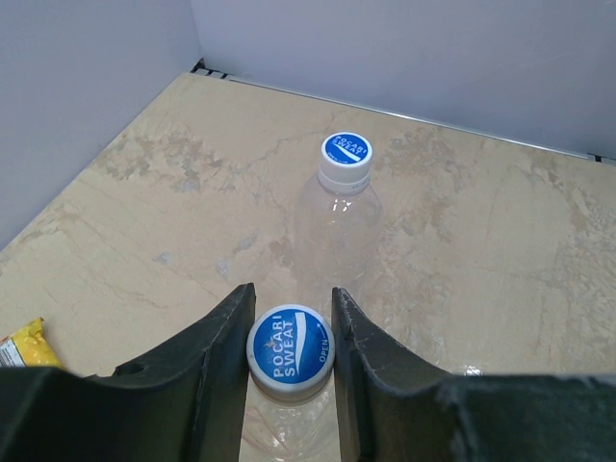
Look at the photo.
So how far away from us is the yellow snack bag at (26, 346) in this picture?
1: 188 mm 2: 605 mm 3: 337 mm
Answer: 3
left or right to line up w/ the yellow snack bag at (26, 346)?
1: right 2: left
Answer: 2
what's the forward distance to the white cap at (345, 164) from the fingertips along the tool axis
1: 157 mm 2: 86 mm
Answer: 2
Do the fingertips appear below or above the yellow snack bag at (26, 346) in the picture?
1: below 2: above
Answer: 2
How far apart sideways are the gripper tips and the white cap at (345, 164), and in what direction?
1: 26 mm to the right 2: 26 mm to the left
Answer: 1
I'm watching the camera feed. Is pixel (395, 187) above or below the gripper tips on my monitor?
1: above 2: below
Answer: 1
